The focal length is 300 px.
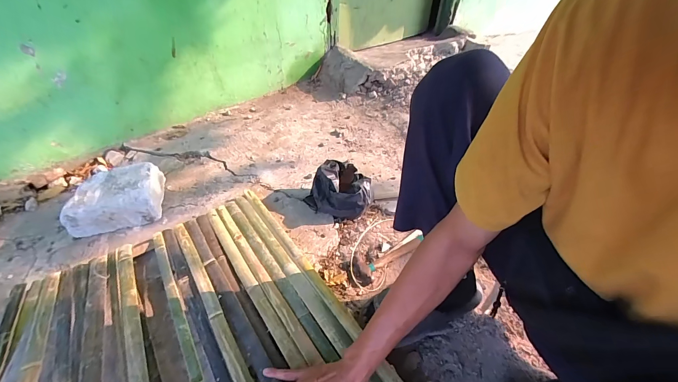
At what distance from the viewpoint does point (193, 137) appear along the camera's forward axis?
1.193 meters

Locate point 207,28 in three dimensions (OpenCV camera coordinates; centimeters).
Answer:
(-50.4, -62.1, 114.4)

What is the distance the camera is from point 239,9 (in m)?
1.187

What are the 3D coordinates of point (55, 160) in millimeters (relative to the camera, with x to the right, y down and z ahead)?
(-1033, -113, 1089)

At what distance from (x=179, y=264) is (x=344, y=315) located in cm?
42.8

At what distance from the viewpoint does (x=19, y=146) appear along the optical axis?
1003 millimetres

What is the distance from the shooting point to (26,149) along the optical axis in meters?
1.021

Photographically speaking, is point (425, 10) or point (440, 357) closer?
point (440, 357)

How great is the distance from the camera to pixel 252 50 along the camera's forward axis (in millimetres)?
1315

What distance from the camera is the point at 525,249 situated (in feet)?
1.239

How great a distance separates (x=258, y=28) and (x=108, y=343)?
1.207 m

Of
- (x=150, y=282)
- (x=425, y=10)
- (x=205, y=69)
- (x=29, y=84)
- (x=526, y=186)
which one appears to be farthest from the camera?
(x=425, y=10)

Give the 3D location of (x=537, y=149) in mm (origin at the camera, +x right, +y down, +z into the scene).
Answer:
(171, -36, 257)

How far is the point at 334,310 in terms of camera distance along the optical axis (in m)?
0.640

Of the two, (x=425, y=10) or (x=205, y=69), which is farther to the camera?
(x=425, y=10)

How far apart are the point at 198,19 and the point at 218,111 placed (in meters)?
0.360

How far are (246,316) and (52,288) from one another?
0.472 metres

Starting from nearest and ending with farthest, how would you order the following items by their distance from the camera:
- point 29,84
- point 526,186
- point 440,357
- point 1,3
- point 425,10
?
point 526,186 < point 440,357 < point 1,3 < point 29,84 < point 425,10

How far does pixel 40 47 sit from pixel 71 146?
335mm

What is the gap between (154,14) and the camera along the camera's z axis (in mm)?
1012

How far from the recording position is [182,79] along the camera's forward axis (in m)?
1.190

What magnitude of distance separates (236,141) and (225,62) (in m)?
0.376

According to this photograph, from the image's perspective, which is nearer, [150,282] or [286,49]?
[150,282]
